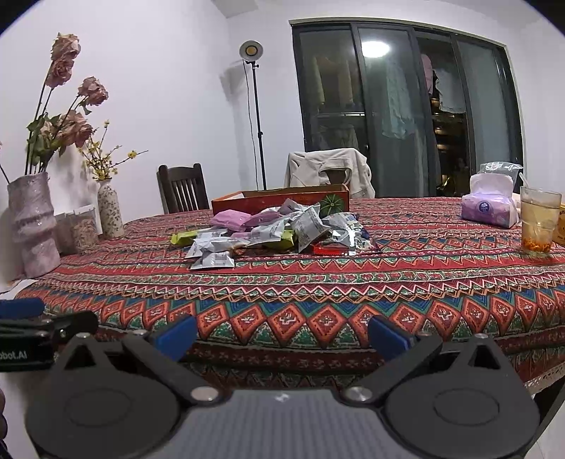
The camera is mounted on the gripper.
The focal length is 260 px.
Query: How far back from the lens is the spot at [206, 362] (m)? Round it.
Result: It's roughly 0.24 metres from the lens.
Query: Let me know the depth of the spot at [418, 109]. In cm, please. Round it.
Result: Close to 215 centimetres.
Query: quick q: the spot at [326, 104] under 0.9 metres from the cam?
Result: No.
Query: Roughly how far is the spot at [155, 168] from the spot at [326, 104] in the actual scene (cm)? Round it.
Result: It comes to 171 centimetres.
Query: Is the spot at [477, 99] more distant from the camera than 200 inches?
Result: No.
